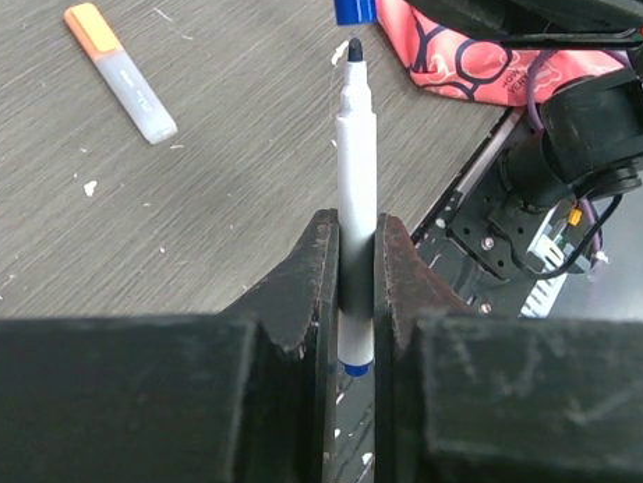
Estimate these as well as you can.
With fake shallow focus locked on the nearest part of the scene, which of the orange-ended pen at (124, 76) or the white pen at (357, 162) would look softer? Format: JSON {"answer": "the orange-ended pen"}
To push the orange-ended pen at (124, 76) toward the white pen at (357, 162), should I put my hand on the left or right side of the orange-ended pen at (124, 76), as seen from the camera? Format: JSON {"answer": "left"}
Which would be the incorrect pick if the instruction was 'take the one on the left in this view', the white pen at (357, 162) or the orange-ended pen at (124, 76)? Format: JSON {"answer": "the white pen"}
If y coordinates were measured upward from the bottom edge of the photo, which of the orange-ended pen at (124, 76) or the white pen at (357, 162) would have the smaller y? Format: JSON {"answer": "the white pen"}
